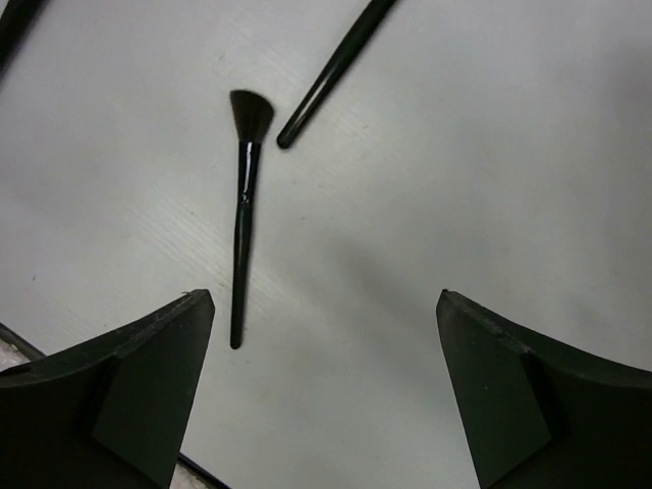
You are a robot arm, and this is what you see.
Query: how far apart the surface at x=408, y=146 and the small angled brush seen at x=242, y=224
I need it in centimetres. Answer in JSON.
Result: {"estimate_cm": 12.1}
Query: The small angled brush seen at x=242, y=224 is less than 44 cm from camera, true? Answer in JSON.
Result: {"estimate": true}
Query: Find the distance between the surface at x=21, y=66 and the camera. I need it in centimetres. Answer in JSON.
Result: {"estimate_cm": 25.4}
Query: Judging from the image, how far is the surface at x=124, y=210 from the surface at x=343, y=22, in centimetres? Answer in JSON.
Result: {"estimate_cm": 18.9}
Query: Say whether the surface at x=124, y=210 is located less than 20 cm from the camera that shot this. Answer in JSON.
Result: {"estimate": false}
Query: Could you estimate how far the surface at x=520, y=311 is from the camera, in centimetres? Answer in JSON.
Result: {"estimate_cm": 28.4}
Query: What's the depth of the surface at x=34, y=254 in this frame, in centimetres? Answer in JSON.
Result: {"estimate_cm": 27.0}
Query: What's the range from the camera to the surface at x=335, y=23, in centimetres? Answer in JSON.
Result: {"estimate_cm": 25.5}
